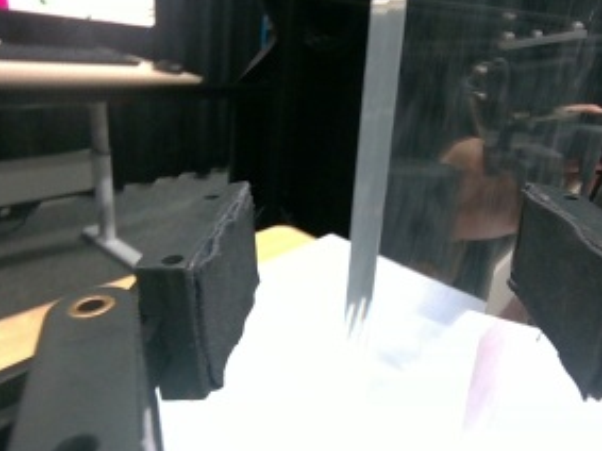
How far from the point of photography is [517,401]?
0.41 metres

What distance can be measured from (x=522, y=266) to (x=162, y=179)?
273.0 centimetres

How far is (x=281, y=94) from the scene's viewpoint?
1.46 metres

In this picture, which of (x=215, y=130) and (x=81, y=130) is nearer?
(x=81, y=130)

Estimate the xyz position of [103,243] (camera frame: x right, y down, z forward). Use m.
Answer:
(-0.790, 0.075, 1.970)

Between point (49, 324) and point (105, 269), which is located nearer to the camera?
point (49, 324)

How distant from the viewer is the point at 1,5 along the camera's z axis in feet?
4.89

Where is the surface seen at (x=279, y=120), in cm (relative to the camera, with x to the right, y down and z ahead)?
(-6.3, -33.4, 149.3)

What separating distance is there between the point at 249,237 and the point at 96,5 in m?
1.83

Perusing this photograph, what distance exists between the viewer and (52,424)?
2.18 inches

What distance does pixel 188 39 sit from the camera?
2.45 m

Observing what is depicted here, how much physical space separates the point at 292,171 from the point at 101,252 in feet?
3.03

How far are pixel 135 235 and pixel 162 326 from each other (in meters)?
2.15

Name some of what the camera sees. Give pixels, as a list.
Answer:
- pale vertical strip (375,162)

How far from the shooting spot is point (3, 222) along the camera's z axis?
2134 millimetres

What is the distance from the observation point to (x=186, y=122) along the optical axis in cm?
263.7

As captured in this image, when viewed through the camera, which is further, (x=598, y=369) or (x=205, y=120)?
(x=205, y=120)

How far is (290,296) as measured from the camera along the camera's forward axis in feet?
1.80
